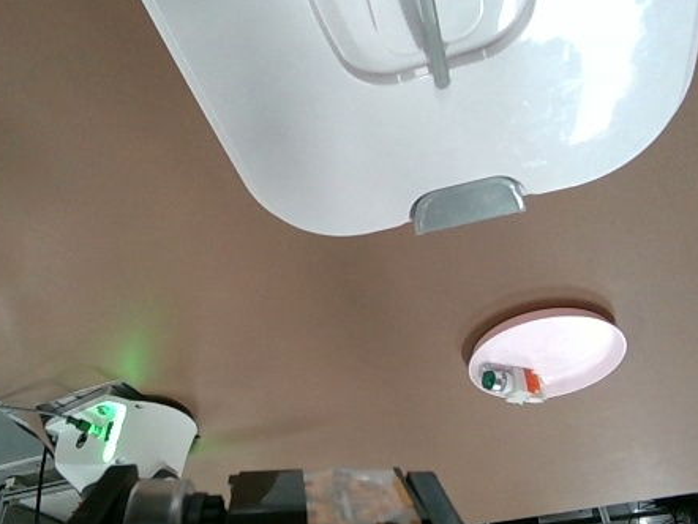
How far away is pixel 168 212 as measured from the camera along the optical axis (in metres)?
0.559

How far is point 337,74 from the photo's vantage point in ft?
0.958

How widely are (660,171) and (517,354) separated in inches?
10.96

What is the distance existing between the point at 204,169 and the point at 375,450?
0.603 meters

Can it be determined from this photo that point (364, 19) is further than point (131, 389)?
No

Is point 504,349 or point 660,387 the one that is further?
point 660,387

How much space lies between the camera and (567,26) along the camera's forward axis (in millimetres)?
281

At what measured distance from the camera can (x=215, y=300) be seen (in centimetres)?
66.1

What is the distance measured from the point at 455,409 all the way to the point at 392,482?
2.470 ft

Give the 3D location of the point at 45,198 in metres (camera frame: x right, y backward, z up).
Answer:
(-0.275, -0.538, 0.058)

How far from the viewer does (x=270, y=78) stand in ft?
0.957

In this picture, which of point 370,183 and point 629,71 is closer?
point 629,71

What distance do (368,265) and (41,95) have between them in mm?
334

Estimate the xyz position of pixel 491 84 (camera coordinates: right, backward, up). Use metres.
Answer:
(0.068, -0.301, 0.085)

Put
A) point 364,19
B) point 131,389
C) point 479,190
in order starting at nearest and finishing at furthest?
point 364,19
point 479,190
point 131,389

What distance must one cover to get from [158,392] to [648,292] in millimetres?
611

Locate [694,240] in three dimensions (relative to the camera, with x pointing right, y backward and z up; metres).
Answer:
(0.339, -0.623, 0.021)

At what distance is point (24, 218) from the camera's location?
0.556 metres

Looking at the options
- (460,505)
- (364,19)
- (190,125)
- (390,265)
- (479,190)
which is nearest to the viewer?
(364,19)

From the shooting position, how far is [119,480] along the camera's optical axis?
14.0 centimetres

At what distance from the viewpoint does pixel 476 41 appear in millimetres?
284

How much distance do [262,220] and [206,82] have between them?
0.283 m

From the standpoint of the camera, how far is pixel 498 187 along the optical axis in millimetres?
347
